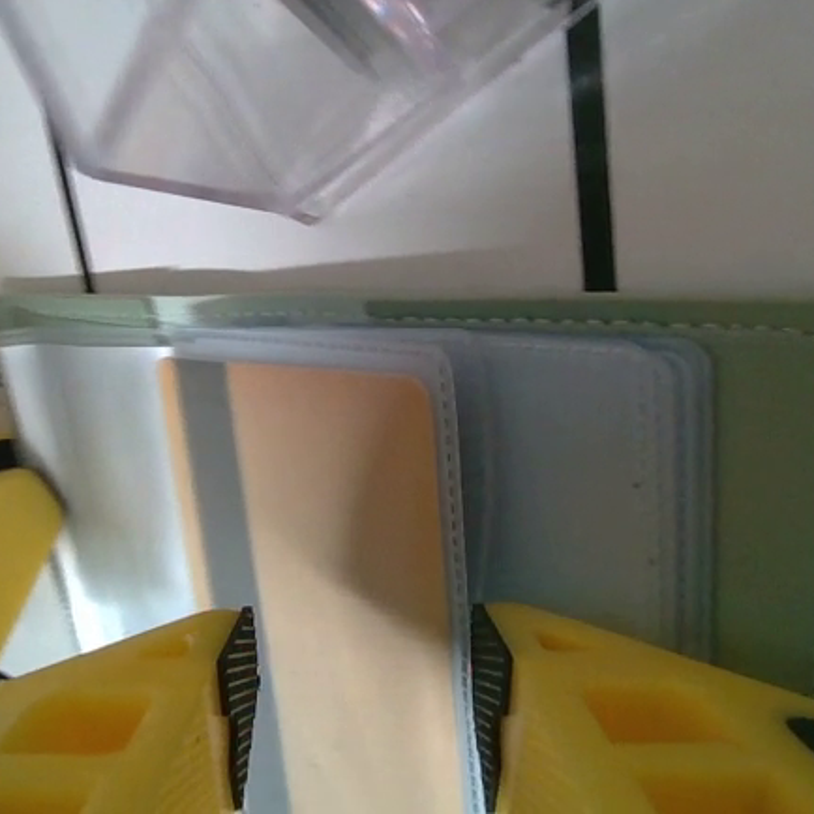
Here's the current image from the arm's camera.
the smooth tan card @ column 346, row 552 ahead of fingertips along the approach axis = 1.4 cm
